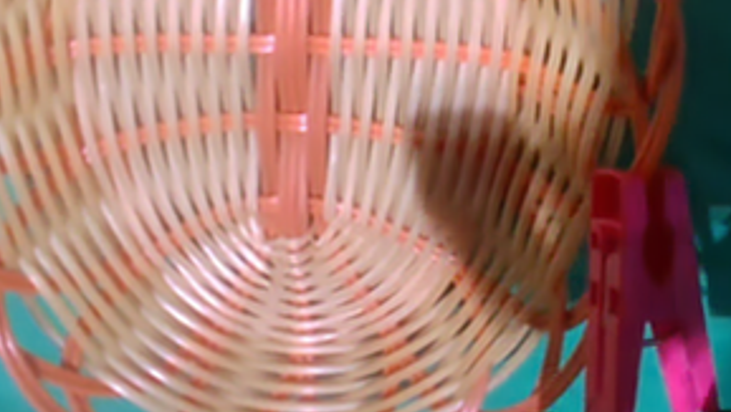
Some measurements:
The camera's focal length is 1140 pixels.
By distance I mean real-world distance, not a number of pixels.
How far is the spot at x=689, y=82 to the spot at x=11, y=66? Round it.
14 cm.
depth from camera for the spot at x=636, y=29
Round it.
20 cm.
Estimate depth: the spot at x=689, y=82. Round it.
23 cm.
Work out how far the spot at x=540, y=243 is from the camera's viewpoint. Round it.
24 cm.
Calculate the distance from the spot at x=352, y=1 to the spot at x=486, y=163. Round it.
4 cm.
